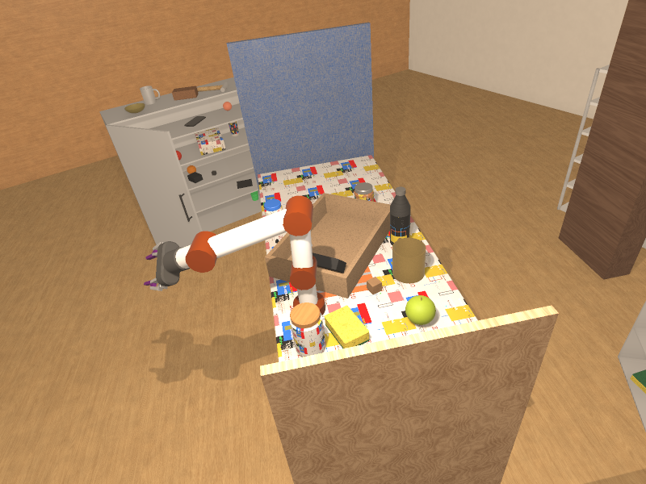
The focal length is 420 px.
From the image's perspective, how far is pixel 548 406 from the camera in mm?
1652

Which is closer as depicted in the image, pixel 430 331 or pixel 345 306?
pixel 430 331

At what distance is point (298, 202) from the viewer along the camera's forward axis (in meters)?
0.94

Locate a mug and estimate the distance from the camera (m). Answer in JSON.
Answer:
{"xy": [408, 265], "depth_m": 1.144}

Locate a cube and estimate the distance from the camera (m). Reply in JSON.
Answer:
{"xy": [374, 285], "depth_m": 1.148}

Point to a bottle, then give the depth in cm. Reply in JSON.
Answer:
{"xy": [400, 216], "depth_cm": 124.6}

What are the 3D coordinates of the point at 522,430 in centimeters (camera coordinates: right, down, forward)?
(75.1, 71.1, 158.9)

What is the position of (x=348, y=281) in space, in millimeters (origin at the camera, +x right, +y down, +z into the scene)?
(68, 105, 1134)

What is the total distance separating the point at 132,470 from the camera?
5.289 ft

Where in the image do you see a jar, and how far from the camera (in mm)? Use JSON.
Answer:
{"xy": [308, 329], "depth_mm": 949}

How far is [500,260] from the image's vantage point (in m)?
2.35

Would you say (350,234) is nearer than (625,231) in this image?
Yes

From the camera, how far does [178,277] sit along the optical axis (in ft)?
3.33

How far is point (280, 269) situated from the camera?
48.04 inches

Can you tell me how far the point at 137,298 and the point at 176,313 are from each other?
304 millimetres

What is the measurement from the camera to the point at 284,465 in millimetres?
1571

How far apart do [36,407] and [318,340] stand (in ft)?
5.38

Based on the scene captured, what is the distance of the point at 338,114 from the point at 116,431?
1.60m

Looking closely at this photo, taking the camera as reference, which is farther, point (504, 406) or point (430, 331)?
point (504, 406)

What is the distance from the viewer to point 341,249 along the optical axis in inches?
52.43

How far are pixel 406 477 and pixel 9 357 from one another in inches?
83.31
